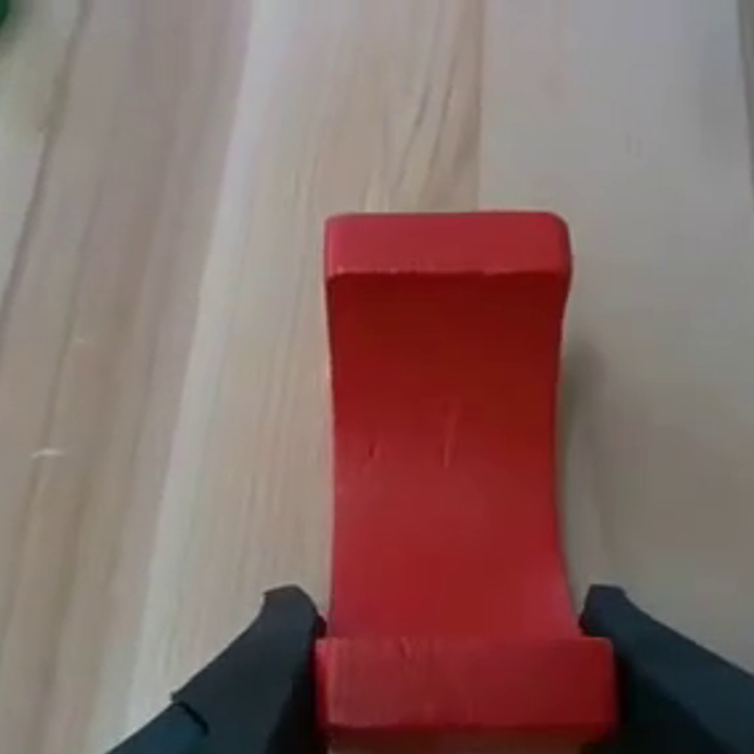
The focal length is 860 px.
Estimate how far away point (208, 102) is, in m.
0.150
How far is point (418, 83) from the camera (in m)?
0.147
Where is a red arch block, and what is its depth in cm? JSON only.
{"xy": [457, 662], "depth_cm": 8.5}
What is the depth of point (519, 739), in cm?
8.4
